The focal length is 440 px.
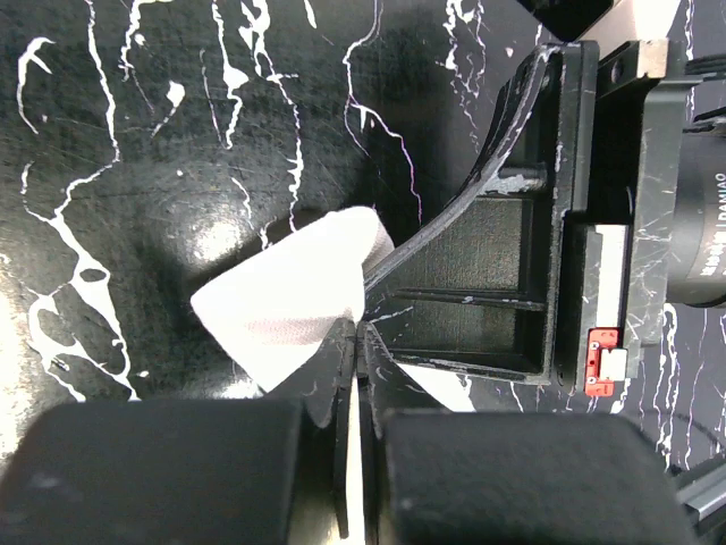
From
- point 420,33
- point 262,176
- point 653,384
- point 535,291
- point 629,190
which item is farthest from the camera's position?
point 653,384

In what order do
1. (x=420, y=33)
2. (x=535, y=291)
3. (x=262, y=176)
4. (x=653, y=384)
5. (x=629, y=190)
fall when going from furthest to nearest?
(x=653, y=384) > (x=420, y=33) > (x=262, y=176) > (x=535, y=291) > (x=629, y=190)

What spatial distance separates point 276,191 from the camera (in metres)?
0.167

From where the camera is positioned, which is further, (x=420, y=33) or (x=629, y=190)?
(x=420, y=33)

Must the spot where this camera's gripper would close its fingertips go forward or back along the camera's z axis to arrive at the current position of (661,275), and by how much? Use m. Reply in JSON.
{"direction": "back", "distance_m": 0.032}

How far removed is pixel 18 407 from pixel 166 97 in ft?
0.359

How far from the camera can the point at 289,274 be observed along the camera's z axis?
161mm

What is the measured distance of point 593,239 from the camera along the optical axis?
0.392ft

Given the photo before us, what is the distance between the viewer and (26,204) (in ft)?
0.432

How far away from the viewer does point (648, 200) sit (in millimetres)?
115

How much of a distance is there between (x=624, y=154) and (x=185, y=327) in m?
0.150

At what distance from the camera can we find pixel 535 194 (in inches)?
5.46

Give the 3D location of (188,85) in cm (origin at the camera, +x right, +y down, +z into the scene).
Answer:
(-5.9, -6.5, 14.8)

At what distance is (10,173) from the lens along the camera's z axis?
129 mm

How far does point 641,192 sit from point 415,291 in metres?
0.071

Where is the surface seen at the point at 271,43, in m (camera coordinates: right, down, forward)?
(-0.034, -0.085, 0.159)

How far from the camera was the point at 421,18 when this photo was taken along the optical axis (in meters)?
0.187

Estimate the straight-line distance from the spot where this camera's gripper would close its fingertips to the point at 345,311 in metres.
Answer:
0.011

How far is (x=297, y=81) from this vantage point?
165mm

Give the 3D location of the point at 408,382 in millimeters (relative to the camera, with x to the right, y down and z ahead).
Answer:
(9, 22, 94)

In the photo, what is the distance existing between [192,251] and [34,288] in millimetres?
48

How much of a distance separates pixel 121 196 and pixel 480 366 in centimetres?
12.9

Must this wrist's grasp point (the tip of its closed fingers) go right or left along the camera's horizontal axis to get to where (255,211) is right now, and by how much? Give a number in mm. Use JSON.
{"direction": "left", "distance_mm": 39}

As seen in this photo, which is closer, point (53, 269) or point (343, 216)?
point (53, 269)

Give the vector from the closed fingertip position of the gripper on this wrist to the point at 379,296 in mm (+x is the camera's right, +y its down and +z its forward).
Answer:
(7, -12, 2)

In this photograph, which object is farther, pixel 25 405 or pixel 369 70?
pixel 369 70
